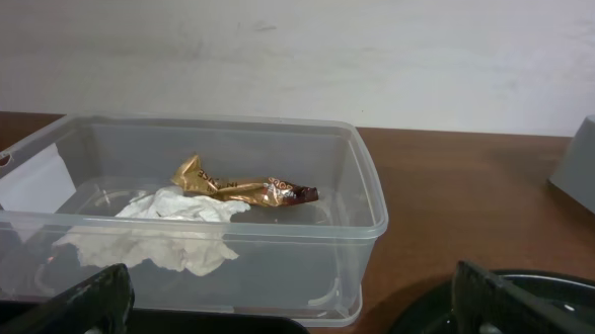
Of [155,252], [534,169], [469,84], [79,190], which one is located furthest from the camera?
[469,84]

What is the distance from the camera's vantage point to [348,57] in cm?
57.0

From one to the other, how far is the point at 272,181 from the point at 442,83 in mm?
399

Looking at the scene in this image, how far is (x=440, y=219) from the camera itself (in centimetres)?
40.5

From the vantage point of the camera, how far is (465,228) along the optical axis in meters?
0.392

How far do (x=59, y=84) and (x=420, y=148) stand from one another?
25.98 inches

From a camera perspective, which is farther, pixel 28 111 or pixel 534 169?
pixel 28 111

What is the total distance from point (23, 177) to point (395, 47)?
1.773 ft

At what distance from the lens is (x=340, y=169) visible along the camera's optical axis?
0.392 m

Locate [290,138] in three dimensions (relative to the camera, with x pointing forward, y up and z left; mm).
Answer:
(376, 33, 8)

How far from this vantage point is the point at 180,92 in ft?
1.971

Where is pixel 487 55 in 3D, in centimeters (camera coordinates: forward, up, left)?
(56.9, 19.5, -33.0)

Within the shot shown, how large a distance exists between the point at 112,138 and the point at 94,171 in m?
0.049

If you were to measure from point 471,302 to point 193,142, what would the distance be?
0.344m

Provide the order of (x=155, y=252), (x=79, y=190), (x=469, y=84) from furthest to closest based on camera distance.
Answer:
(x=469, y=84) → (x=79, y=190) → (x=155, y=252)

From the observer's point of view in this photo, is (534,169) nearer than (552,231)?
No

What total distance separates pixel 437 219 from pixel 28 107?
0.735 m

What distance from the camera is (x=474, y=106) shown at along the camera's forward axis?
0.616m

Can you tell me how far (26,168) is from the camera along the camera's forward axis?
0.291 m

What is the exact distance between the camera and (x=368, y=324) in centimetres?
27.6

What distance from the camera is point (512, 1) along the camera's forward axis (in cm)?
52.7

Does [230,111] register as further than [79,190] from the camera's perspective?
Yes

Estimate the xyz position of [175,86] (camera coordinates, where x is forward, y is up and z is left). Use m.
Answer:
(0.594, 0.147, 0.221)
